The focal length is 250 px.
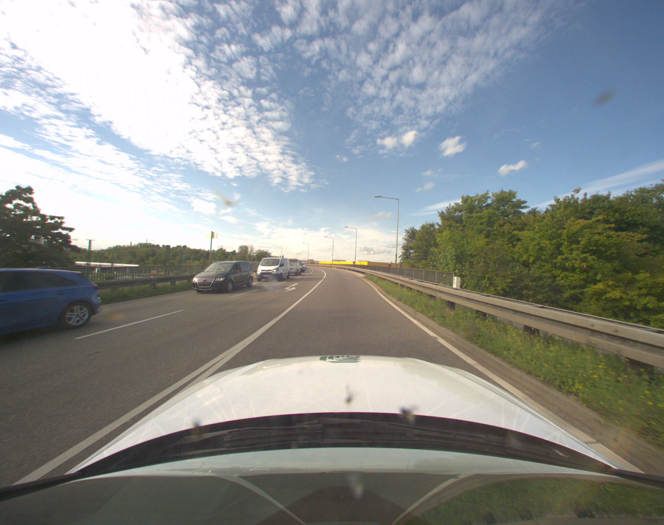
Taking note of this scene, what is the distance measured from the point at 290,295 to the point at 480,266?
9.06m

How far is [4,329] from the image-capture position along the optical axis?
15.2ft

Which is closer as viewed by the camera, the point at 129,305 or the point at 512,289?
the point at 129,305

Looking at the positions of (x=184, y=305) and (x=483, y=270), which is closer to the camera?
(x=184, y=305)

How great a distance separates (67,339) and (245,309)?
4.03 meters

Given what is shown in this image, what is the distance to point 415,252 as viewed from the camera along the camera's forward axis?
2740 cm

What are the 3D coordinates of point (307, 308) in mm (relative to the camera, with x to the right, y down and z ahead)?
(-992, 1567, 8396)

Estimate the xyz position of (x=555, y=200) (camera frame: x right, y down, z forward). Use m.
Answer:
(11.85, -3.26, 13.44)

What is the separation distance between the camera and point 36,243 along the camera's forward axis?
1351 centimetres

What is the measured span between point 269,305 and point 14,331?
5.65 metres

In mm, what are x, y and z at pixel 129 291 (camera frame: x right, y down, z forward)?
(-9032, 1298, 10840)

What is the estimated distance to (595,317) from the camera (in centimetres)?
316

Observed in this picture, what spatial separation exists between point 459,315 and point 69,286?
894 cm

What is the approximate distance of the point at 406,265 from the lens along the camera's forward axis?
83.7 ft

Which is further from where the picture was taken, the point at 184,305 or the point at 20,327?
the point at 184,305

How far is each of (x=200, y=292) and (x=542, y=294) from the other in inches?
635

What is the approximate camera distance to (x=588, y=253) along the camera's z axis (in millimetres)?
10231

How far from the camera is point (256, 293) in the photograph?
1250cm

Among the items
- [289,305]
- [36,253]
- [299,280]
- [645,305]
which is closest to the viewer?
[289,305]

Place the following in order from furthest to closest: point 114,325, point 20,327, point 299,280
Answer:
point 299,280 → point 114,325 → point 20,327

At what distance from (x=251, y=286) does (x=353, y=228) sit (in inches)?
1522

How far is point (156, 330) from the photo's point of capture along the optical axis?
5.63m

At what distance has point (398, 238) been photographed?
27227 mm
